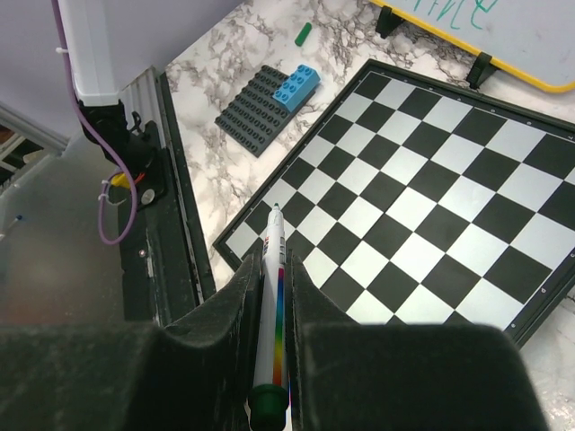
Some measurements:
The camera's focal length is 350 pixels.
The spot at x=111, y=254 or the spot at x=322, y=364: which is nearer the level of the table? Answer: spot at x=111, y=254
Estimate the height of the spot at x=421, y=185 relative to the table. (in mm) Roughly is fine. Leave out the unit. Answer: 22
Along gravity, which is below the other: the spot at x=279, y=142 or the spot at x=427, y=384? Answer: spot at x=279, y=142
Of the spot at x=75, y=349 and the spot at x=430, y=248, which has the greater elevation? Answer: spot at x=75, y=349
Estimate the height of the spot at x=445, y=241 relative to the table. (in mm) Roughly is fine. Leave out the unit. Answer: 22
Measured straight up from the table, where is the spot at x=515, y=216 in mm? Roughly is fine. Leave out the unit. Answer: 22
